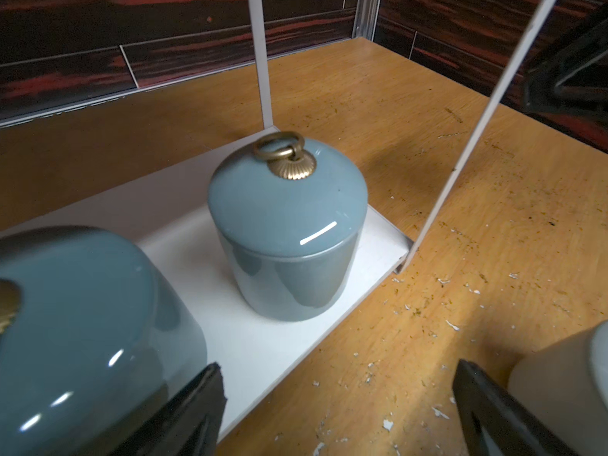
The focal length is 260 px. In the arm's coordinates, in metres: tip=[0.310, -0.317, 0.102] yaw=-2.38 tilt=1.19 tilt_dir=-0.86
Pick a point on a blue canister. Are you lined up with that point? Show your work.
Blue canister: at (286, 189)
Spot straight below the gripper: (318, 415)
Offset right in the picture ≈ -0.025 m
Offset up in the picture ≈ 0.057 m
Picture right, in the arm's axes = (cos(yaw), sin(yaw)) = (cos(-2.38), sin(-2.38)) = (-0.724, -0.690)
Picture up, in the arm's axes = (-sin(yaw), cos(yaw)) = (0.690, -0.724)
Move = offset right · picture right + offset up · picture up = -0.025 · (-0.724, -0.690) + 0.057 · (0.690, -0.724) = (0.057, -0.024) m
Target = tip + move = (0.310, -0.317) + (0.057, -0.024) = (0.367, -0.341) m
Length of the move = √(0.057² + (-0.024)²) = 0.062 m
Lined up (within 0.02 m)? 0.062 ≥ 0.02, so no
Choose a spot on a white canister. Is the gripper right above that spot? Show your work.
White canister: at (607, 386)
Spot straight below the gripper: (318, 415)
Offset right in the picture ≈ 0.129 m
Offset up in the picture ≈ 0.002 m
Picture right, in the arm's axes = (cos(yaw), sin(yaw)) = (cos(-2.38), sin(-2.38)) = (-0.724, -0.690)
Picture up, in the arm's axes = (-sin(yaw), cos(yaw)) = (0.690, -0.724)
Move = offset right · picture right + offset up · picture up = 0.129 · (-0.724, -0.690) + 0.002 · (0.690, -0.724) = (-0.092, -0.090) m
Target = tip + move = (0.310, -0.317) + (-0.092, -0.090) = (0.218, -0.407) m
Length of the move = √((-0.092)² + (-0.090)²) = 0.129 m
Lined up (within 0.02 m)? 0.129 ≥ 0.02, so no
